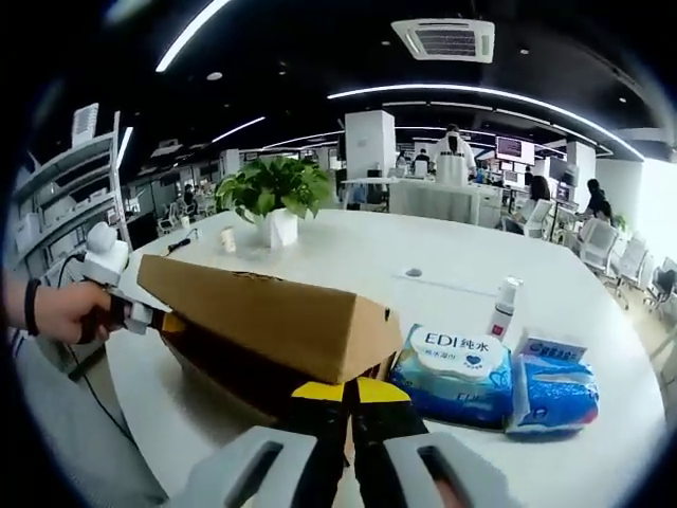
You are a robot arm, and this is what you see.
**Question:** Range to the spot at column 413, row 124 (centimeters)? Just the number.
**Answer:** 504.5

